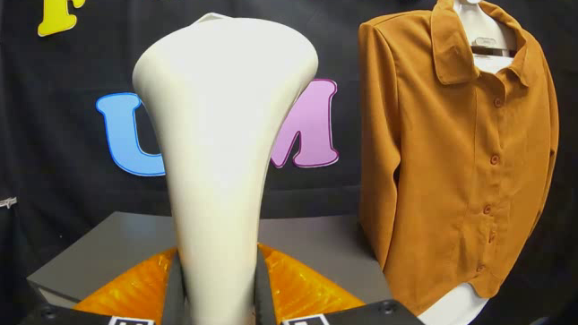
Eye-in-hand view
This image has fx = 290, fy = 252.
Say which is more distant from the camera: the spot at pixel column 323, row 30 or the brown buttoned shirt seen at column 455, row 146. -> The spot at pixel column 323, row 30
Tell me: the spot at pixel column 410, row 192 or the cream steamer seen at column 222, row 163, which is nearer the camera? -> The cream steamer seen at column 222, row 163
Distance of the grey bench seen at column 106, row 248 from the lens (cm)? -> 43.6 centimeters
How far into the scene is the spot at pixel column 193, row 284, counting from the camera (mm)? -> 112 millimeters
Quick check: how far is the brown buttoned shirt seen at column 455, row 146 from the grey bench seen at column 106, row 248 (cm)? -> 60.9 centimeters
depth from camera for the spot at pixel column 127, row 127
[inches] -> 32.7 inches
